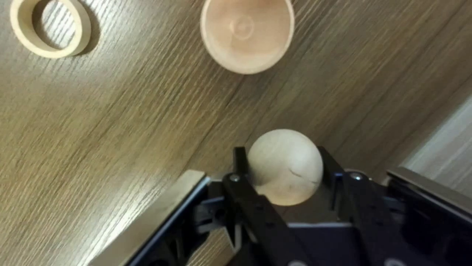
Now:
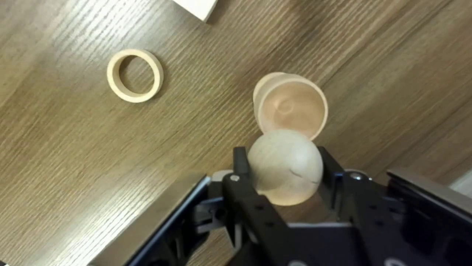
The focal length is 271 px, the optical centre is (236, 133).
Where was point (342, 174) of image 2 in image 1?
on the gripper
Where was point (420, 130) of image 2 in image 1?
[415, 45]
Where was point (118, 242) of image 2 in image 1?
on the gripper
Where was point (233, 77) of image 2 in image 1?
[178, 10]
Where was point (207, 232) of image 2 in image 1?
on the gripper
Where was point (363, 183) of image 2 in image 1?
on the gripper
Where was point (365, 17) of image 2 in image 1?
out of view
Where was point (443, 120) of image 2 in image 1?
[442, 28]
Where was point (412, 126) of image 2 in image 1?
[406, 42]
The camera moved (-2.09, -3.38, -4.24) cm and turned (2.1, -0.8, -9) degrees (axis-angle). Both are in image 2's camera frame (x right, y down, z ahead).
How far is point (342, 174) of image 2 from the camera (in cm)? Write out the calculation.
In image 1: it moves with the camera, so can't triangulate
Estimated depth: about 13.1 cm
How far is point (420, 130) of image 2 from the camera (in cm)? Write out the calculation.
In image 1: (415, 45)
Lens distortion: small
Corrected for the turn = (415, 45) rotated by (-2.1, 0.8, 9) degrees = (430, 84)
Parallax in y = 84 - 130 = -46 px
Pixels from centre = 84 - 133 = -49 px
Depth = (focal length * move down - pixels from centre * move ahead) / parallax = (271 * (-3.38) - (-49) * (-4.24)) / (-46) = (-915.98 - 207.76) / (-46) = -1123.74 / (-46) = 24.4 cm
